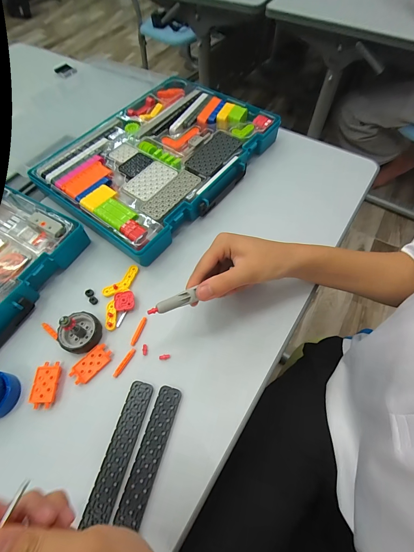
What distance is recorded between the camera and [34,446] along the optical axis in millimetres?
289

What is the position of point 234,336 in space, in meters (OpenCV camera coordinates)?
(0.034, 0.076, 0.337)

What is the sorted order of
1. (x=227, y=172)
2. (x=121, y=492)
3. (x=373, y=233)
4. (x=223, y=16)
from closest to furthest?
(x=121, y=492) < (x=227, y=172) < (x=223, y=16) < (x=373, y=233)

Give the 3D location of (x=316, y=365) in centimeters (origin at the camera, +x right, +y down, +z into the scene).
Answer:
(17.6, 14.4, 43.3)

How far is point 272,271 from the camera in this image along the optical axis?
29.2 cm

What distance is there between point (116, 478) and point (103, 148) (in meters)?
0.462

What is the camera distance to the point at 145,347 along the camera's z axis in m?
0.331

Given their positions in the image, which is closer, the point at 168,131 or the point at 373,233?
the point at 168,131

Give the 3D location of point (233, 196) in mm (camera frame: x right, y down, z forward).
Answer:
(45, -133, 453)

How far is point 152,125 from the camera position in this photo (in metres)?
0.478

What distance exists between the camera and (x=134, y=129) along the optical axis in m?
0.486

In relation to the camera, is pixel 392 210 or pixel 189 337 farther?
pixel 392 210

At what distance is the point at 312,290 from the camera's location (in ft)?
1.172

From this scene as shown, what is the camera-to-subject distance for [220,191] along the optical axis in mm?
430

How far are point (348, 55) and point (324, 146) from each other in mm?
591

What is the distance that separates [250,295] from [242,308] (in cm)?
2.0

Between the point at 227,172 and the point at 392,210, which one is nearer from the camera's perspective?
the point at 227,172

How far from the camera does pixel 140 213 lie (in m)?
0.386

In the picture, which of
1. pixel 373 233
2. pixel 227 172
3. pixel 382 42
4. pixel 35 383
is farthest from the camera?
pixel 373 233

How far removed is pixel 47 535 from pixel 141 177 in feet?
1.307

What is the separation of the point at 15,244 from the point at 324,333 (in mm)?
920

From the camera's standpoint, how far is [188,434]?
28.4 centimetres

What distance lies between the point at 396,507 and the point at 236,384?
0.536 ft
